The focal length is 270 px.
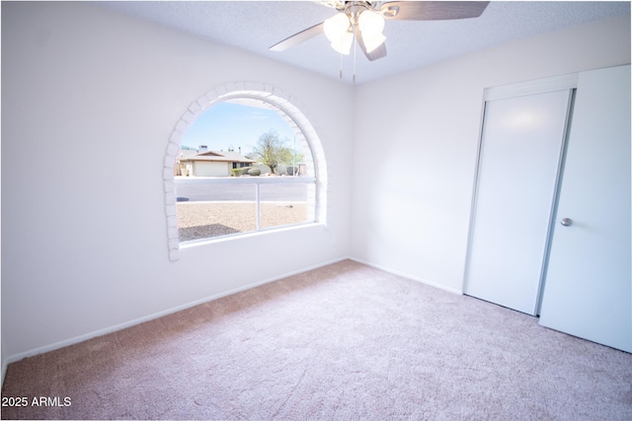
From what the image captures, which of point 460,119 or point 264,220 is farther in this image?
point 264,220

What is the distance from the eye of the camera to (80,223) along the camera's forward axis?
197 centimetres

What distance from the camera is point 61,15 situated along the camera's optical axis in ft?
5.89

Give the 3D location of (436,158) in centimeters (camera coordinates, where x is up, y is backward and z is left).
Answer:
(57, -299, -133)

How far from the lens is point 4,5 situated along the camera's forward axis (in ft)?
5.39

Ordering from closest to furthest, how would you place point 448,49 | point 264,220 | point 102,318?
point 102,318 → point 448,49 → point 264,220

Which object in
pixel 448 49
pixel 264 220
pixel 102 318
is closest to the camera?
pixel 102 318

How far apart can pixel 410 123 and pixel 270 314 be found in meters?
2.57

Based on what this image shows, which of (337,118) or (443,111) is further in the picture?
(337,118)

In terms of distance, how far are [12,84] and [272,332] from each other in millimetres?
2400

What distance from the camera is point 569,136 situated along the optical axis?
2232 mm

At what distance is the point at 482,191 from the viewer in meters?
2.74

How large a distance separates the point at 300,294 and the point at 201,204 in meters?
1.40

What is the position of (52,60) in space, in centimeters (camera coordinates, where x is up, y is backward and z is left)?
(99, -179, 173)

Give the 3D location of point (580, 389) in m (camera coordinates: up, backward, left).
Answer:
(-1.11, -1.69, -1.63)

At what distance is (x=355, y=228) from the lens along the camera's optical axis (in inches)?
155

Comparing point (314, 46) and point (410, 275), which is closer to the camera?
point (314, 46)

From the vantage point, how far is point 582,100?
2.09m

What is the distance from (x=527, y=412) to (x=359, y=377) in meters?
0.93

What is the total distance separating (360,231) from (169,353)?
2.65m

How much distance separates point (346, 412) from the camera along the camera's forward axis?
1.51m

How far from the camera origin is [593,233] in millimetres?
2096

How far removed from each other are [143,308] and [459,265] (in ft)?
10.1
